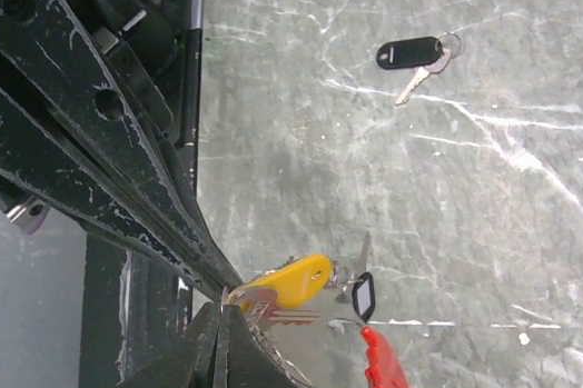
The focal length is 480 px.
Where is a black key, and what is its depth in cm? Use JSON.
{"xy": [406, 53], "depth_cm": 37.6}
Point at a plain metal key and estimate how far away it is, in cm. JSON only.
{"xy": [436, 68], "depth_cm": 36.5}
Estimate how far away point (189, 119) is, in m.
0.46
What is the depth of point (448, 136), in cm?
35.6
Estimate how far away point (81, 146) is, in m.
0.14
